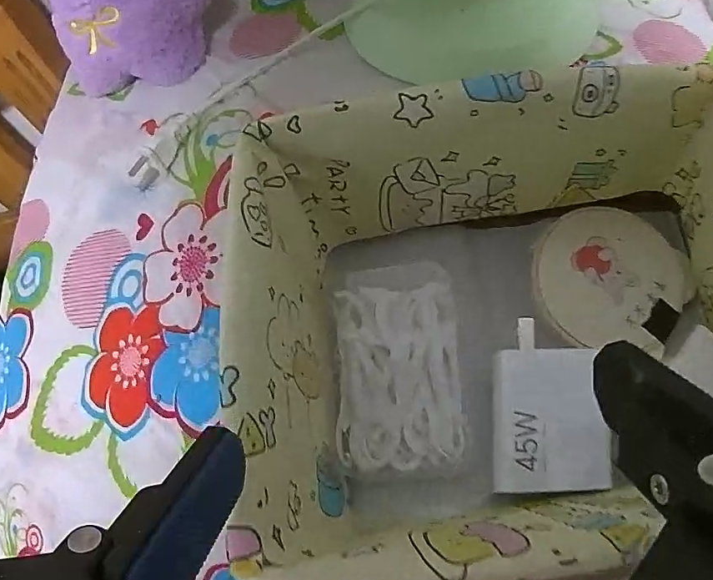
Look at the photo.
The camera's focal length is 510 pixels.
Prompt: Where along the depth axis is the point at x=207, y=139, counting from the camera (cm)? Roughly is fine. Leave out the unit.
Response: 31

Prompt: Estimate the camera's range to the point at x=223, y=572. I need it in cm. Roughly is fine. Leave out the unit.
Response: 21

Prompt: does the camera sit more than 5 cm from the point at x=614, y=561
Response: yes

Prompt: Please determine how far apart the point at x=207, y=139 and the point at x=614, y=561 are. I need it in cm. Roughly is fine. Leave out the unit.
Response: 31

